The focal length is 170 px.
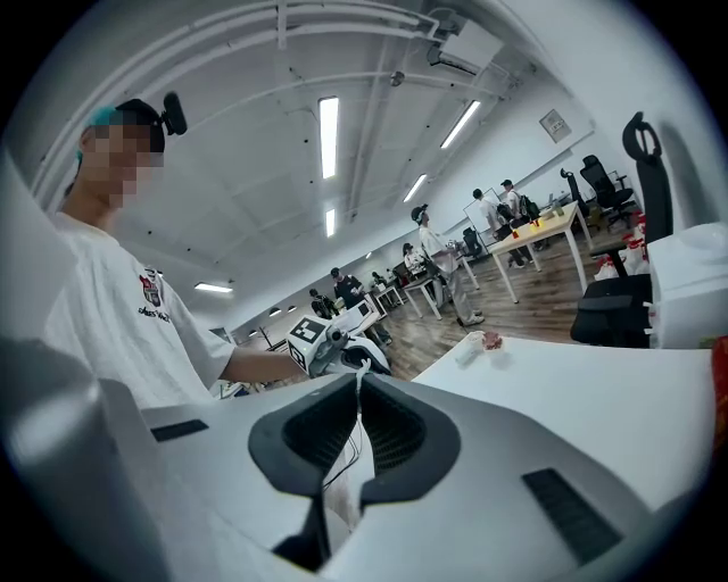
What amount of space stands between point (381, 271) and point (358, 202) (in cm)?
229.9

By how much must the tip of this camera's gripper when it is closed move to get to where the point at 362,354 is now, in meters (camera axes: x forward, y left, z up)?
(0.208, -0.009, -0.069)

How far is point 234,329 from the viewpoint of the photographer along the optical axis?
15.830 feet

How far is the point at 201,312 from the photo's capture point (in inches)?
172.19

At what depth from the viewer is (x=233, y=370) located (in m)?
0.337

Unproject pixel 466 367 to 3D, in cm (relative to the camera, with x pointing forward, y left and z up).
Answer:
(46.1, -33.0, -24.4)

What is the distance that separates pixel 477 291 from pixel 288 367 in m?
3.579

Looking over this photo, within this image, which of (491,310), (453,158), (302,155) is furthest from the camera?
(453,158)

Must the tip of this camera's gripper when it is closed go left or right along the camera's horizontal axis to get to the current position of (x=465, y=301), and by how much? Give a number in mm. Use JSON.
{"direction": "right", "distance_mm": 1436}

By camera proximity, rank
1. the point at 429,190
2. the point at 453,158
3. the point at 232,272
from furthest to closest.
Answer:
the point at 429,190 → the point at 232,272 → the point at 453,158

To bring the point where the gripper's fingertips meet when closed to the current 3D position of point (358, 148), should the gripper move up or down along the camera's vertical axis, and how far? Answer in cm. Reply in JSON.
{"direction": "up", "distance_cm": 280.0}

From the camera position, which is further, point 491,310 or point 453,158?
point 453,158

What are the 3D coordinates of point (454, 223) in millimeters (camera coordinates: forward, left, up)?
(5125, -3107, 2205)

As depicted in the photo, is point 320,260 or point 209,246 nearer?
point 209,246

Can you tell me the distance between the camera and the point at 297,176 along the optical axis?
298.3 centimetres

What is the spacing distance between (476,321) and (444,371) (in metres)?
2.012

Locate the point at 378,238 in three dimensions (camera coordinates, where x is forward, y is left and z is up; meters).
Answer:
(5.628, -0.576, 1.726)

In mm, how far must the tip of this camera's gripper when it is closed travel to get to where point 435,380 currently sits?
528

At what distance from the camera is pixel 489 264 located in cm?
396.4

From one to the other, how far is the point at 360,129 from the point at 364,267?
3.869 meters

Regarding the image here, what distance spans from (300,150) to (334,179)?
1180 mm

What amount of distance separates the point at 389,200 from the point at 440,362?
5841 mm

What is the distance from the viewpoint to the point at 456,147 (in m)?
3.494

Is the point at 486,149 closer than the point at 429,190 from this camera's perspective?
Yes

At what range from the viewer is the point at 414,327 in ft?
10.784

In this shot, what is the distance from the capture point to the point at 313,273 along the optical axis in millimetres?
5291

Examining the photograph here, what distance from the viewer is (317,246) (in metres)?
5.340
